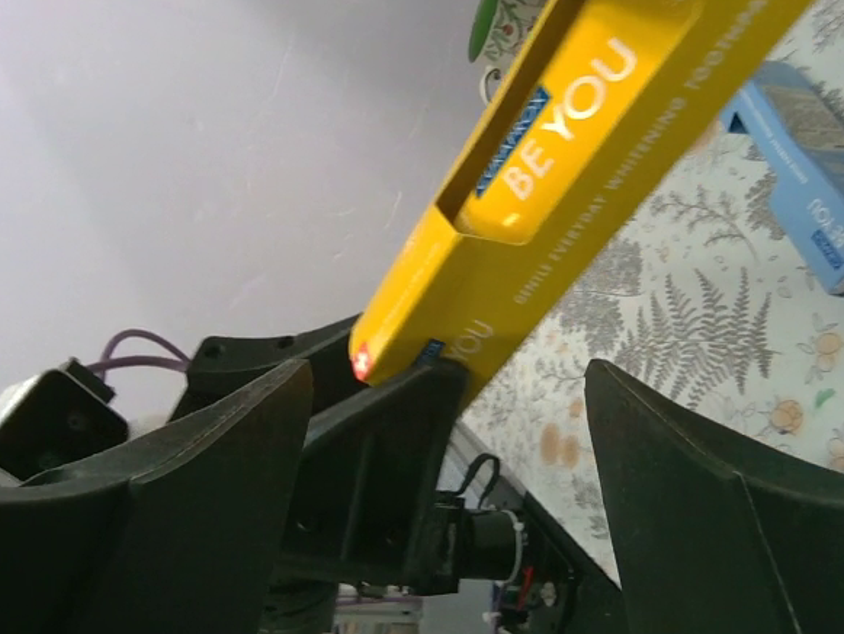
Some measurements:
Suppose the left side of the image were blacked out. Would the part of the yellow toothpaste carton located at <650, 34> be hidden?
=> No
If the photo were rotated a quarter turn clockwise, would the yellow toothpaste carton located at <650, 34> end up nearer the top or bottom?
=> Bottom
